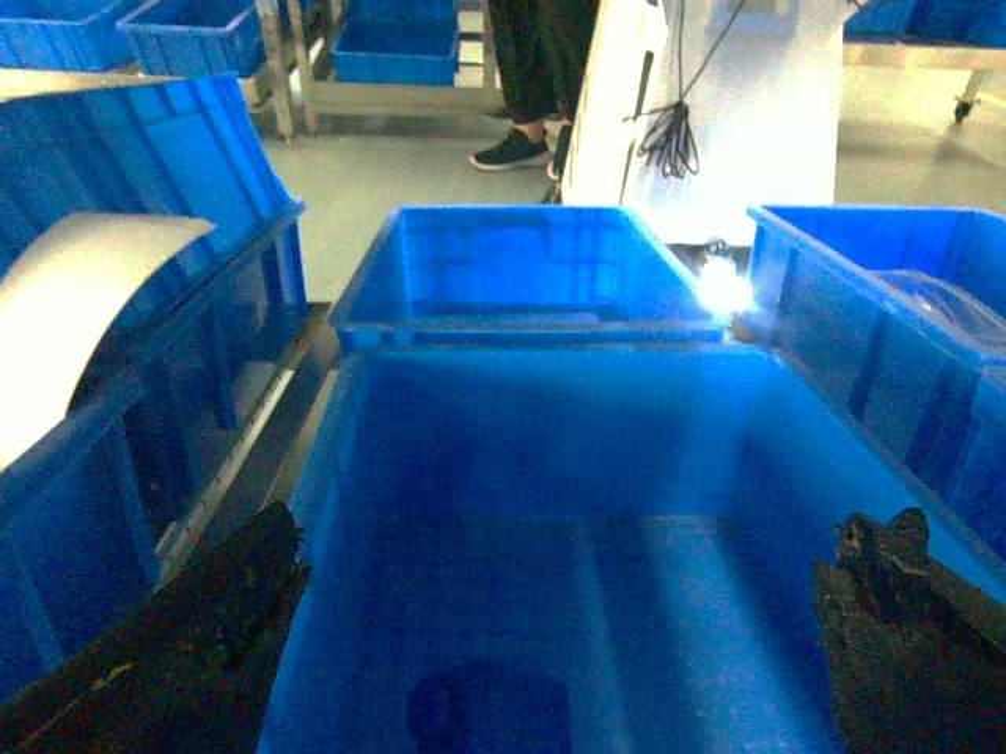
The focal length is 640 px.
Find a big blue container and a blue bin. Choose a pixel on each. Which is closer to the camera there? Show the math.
Big blue container: at (88, 558), depth ≈ 37.8 cm
Blue bin: at (522, 250), depth ≈ 88.5 cm
Compare the depths: 37.8 < 88.5
Closer: big blue container
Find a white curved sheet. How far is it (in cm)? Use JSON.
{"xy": [65, 291], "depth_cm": 38.6}
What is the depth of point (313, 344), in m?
0.783
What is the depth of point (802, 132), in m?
1.144
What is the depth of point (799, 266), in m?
0.750
